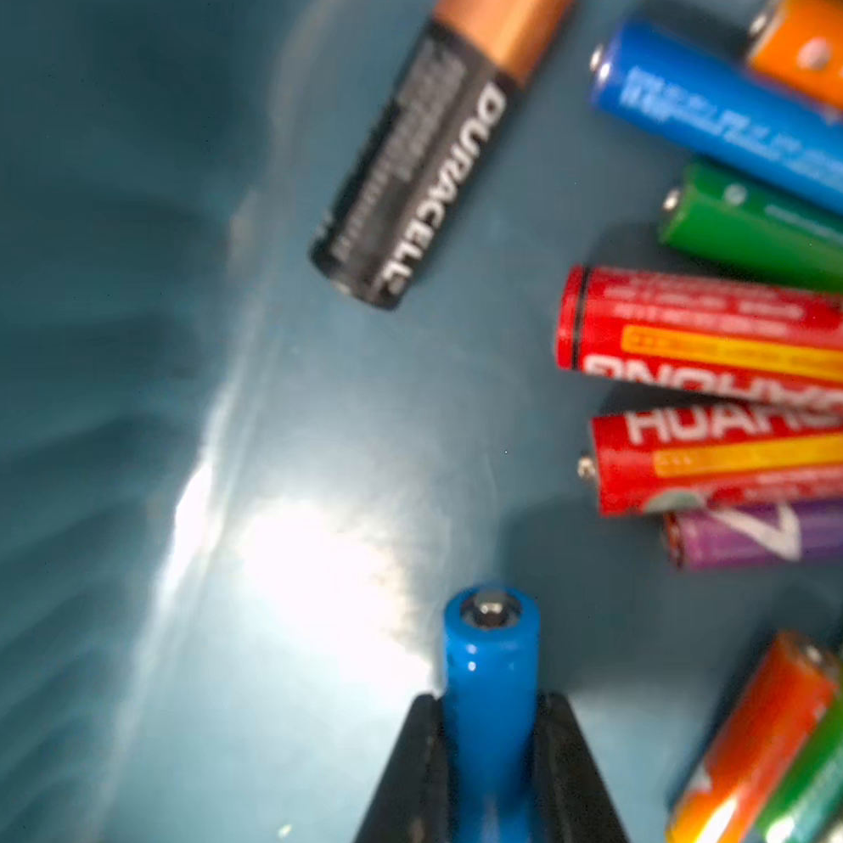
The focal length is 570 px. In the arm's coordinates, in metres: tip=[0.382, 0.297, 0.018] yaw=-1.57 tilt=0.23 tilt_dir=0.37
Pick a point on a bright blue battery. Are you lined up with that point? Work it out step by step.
Bright blue battery: at (491, 642)
Going straight down, the gripper lands at: (476, 728)
Offset right in the image: about 0.003 m
Offset up in the image: about 0.024 m
Image right, in the arm's axes = (cos(yaw), sin(yaw)) = (cos(-1.57), sin(-1.57)) = (0.001, -1.000)
Image up, in the arm's axes = (-sin(yaw), cos(yaw)) = (1.000, 0.001)
Move = offset right * image right + offset up * image up = 0.003 * (0.001, -1.000) + 0.024 * (1.000, 0.001) = (0.024, -0.003) m
Target = tip + move = (0.382, 0.297) + (0.024, -0.003) = (0.406, 0.294) m
Length of the move = sqrt(0.024^2 + (-0.003)^2) = 0.024 m
Lined up (within 0.02 m)? 0.024 >= 0.02, so no
